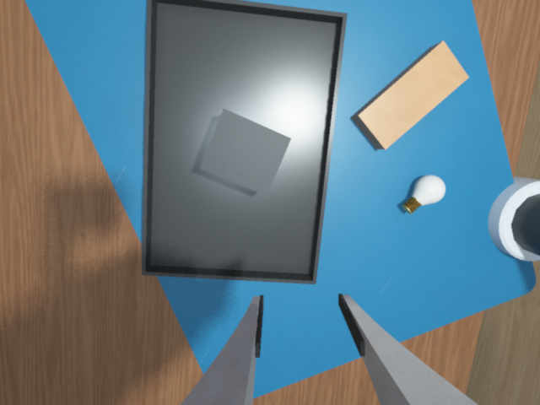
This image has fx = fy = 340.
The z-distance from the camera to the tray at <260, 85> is 34.1 cm.
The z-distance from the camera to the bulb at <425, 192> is 34.9 cm.
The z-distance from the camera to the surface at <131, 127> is 34.3 cm.
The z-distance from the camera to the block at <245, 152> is 29.5 cm.
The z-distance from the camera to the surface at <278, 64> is 33.9 cm.
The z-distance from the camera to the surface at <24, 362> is 38.1 cm.
